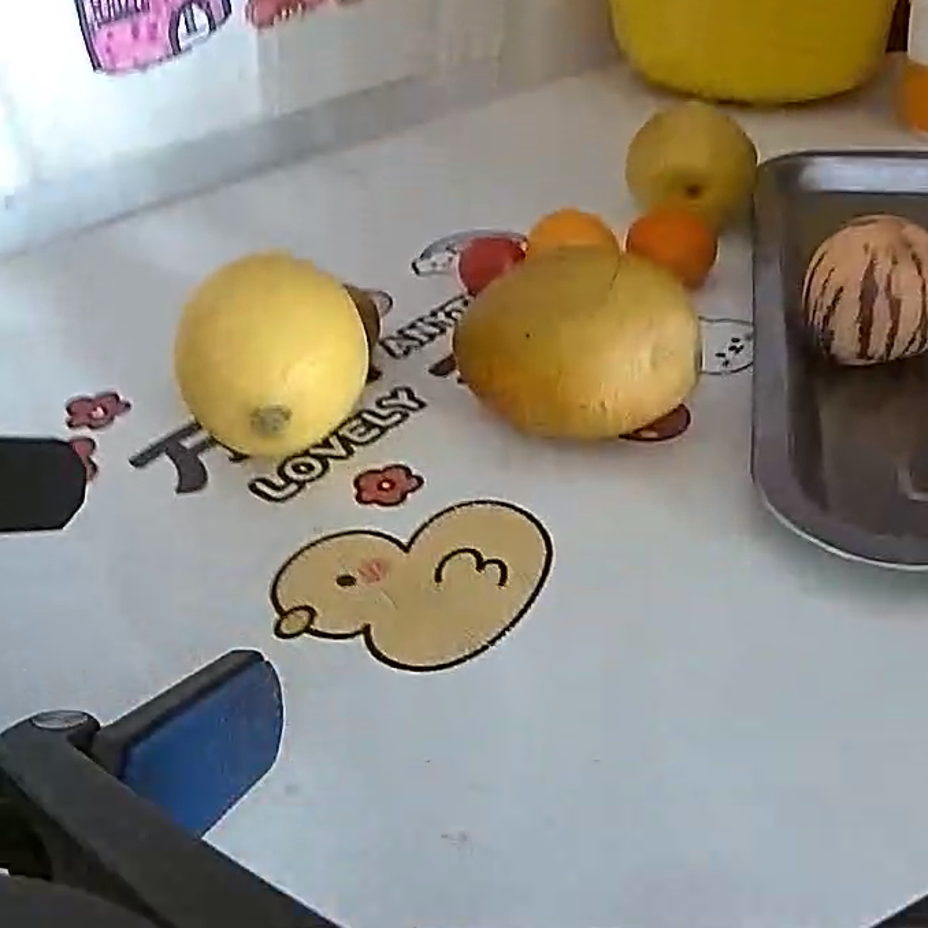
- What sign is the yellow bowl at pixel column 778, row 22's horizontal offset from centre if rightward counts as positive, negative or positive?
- positive
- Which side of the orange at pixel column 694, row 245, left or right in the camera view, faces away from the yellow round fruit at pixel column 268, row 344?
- right
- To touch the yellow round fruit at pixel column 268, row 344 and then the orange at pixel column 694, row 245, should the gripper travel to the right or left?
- right
